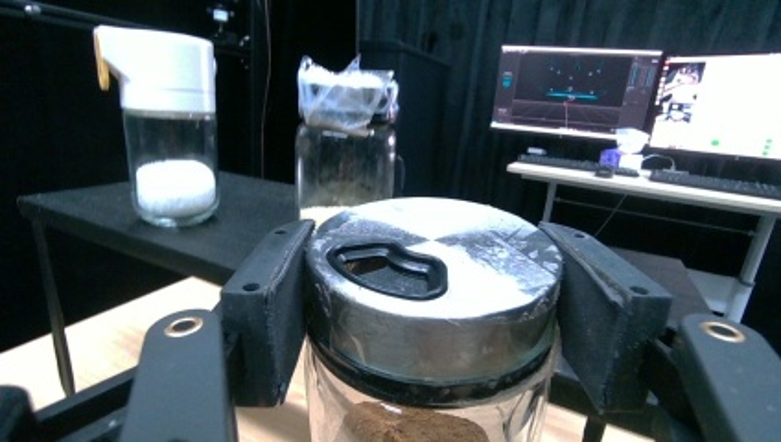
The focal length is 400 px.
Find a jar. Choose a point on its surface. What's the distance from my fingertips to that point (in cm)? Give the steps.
Where the fingertips would meet: pixel (421, 244), depth ~ 11.2 cm
Jar: pixel (435, 271), depth ~ 7.9 cm
Forward = object depth - fingertip depth = 7.9 - 11.2 = -3.3 cm
Right of the fingertips ~ 0.0 cm
Down from the fingertips ~ 0.3 cm
Straight-line distance = sqrt(forward**2 + right**2 + down**2) = sqrt((-3.3)**2 + 0.0**2 + 0.3**2) = 3.3 cm
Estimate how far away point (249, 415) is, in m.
0.403
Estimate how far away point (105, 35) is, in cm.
24.2
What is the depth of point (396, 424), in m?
0.072
